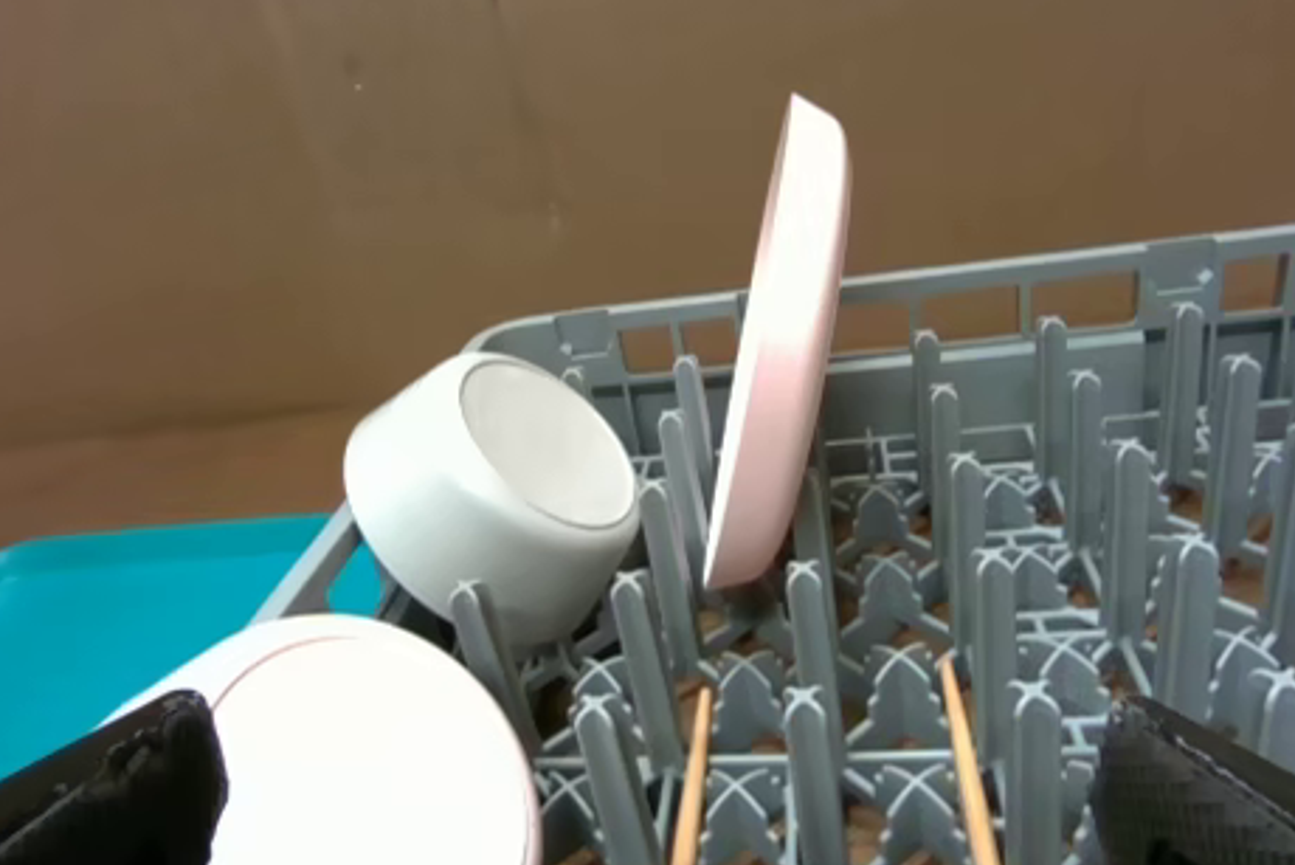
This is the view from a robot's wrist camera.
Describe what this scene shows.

A grey plastic dish rack with rows of upright pegs holds light-coloured dishes, including a tilted white bowl and a pink dish standing on edge. Two thin wooden sticks poke up among the pegs, and a teal surface is visible to the left. The background is brown, and black gripper fingers show at the lower corners.

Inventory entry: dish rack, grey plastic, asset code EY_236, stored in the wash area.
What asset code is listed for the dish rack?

EY_236

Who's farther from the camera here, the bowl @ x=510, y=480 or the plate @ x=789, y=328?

The bowl

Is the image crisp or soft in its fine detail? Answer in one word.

Soft

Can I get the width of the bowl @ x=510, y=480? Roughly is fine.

0.11 metres

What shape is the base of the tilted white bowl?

Round

